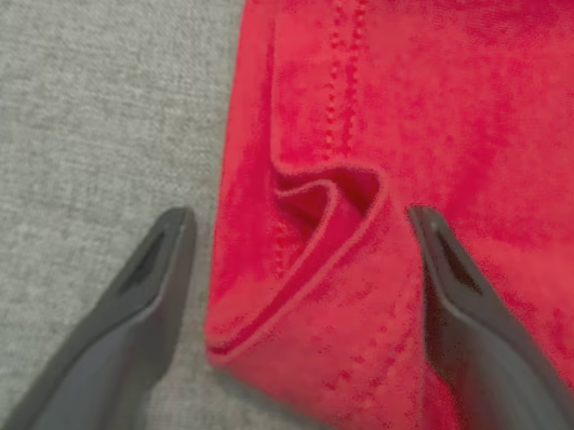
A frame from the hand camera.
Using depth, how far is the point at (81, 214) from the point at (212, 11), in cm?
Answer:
5.4
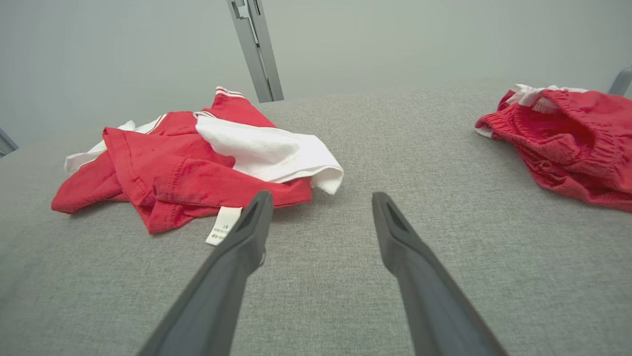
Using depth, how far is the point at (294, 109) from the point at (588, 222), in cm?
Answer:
33.1
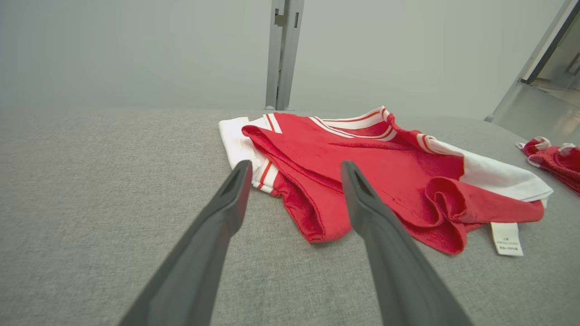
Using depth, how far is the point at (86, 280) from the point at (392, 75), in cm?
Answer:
82.4
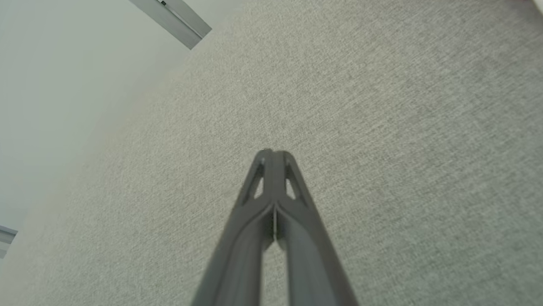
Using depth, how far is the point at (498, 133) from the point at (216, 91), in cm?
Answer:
21.4
